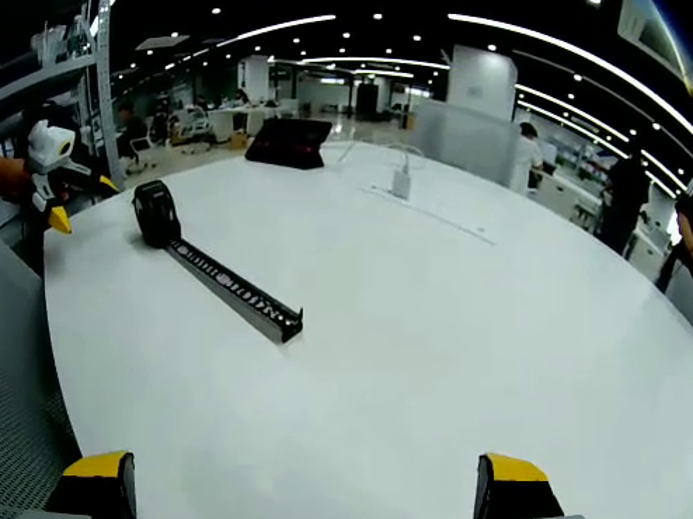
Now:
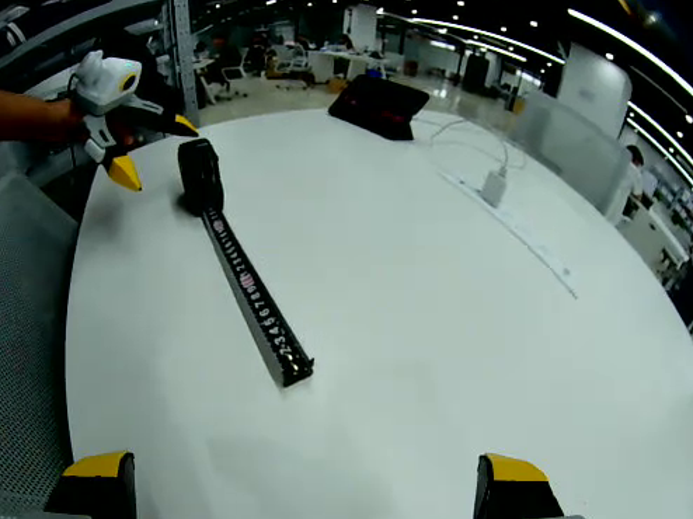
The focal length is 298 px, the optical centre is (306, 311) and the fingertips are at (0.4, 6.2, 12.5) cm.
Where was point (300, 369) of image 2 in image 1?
[293, 324]
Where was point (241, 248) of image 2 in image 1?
[211, 258]
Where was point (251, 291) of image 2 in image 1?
[230, 284]
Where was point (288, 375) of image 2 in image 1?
[285, 332]
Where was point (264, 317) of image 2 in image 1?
[248, 298]
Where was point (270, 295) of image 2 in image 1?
[247, 281]
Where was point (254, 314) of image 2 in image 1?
[239, 300]
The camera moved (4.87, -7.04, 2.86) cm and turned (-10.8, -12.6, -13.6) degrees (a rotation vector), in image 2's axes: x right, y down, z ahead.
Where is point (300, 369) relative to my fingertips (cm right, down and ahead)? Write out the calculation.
Same point in image 1: (293, 324)
Lens distortion: small
Corrected for the turn = (293, 324) rotated by (10.8, 12.6, 13.6) degrees = (363, 272)
Parallax in y = 272 - 369 = -97 px
Pixels from centre = 272 - 311 = -39 px
Depth = (focal length * move down - pixels from centre * move ahead) / parallax = (298 * (-7.04) - (-39) * 2.86) / (-97) = (-2097.92 - (-111.54)) / (-97) = -1986.38 / (-97) = 20.5 cm
Right of the camera = (x - centre x) * depth / focal length = (300 - 306) * 20.5 / 298 = -0.4 cm
Down from the camera = (y - centre y) * depth / focal length = (369 - 311) * 20.5 / 298 = 4.0 cm
Offset = (right, down, depth) - fingertips = (-0.4, 4.0, 20.5) - (0.4, 6.2, 12.5) = (-0.8, -2.2, 8.0) cm
Between the fingers? no
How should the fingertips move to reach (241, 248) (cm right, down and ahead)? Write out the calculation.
Same point in image 1: (211, 258)
Lens distortion: small
Corrected for the turn = (211, 258) rotated by (10.8, 12.6, 13.6) degrees = (298, 187)
Parallax in y = 187 - 248 = -61 px
Pixels from centre = 187 - 311 = -124 px
Depth = (focal length * move down - pixels from centre * move ahead) / parallax = (298 * (-7.04) - (-124) * 2.86) / (-61) = (-2097.92 - (-354.64)) / (-61) = -1743.28 / (-61) = 28.6 cm
Right of the camera ≈ -6.4 cm
Down from the camera ≈ -6.2 cm
Offset = (right, down, depth) - fingertips = (-6.4, -6.2, 28.6) - (0.4, 6.2, 12.5) = (-6.8, -12.4, 16.1) cm
Between the fingers? no
